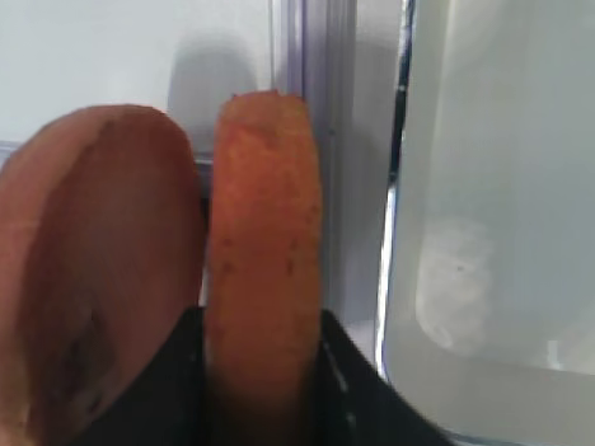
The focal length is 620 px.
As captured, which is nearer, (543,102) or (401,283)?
(543,102)

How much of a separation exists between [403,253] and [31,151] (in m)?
0.111

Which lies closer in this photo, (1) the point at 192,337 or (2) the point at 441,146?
(1) the point at 192,337

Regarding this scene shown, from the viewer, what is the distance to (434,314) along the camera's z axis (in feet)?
0.649

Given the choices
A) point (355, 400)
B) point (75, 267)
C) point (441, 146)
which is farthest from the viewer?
point (441, 146)

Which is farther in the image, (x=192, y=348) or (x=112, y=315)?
(x=112, y=315)

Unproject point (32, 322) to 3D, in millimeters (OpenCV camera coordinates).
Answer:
(-44, 16, 101)

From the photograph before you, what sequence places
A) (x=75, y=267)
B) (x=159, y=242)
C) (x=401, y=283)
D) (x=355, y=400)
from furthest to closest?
1. (x=401, y=283)
2. (x=159, y=242)
3. (x=75, y=267)
4. (x=355, y=400)

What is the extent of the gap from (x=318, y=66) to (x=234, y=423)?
0.104m

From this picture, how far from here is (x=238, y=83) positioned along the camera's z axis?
0.564ft

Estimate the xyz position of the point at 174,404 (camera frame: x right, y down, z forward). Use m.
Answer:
(-0.016, 0.024, 0.083)

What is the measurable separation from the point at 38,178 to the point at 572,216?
0.137 meters

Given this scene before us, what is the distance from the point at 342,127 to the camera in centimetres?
17.3

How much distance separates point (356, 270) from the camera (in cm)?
19.4

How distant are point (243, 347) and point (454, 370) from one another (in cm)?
12.6

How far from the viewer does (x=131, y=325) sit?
0.445 ft

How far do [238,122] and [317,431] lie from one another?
0.158 ft

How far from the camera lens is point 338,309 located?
0.203 metres

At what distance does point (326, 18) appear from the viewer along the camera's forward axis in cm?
15.9

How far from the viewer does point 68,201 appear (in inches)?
4.30

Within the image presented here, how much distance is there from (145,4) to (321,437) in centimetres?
12.5

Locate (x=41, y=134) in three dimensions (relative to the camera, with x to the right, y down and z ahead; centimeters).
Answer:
(-5.1, -1.8, 12.1)

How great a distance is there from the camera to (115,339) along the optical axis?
12.8 cm
